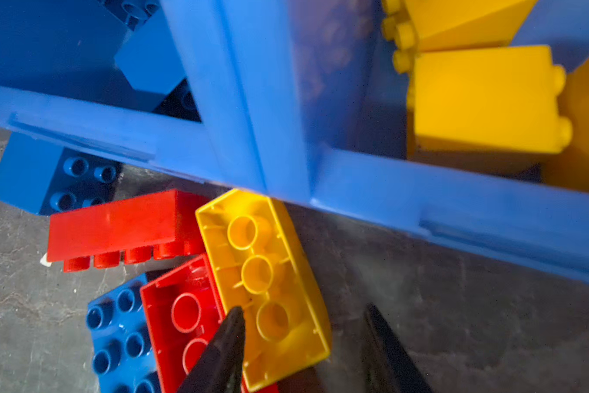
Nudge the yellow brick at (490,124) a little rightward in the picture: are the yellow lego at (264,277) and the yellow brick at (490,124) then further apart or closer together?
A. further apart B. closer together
A.
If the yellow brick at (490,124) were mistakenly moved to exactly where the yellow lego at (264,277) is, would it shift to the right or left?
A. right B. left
B.
